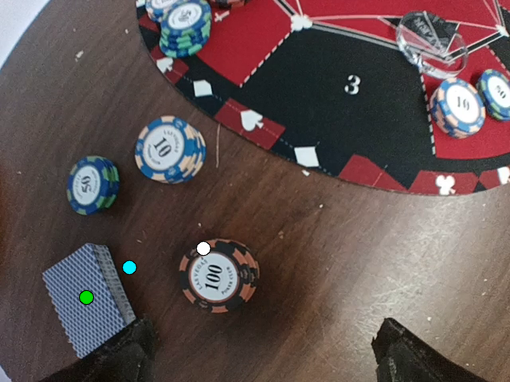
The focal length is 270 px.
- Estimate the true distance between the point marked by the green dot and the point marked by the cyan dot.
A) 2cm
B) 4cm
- B
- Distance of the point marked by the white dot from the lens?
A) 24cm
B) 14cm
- B
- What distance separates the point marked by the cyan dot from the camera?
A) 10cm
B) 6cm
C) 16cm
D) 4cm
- C
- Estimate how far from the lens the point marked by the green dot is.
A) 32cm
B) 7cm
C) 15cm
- C
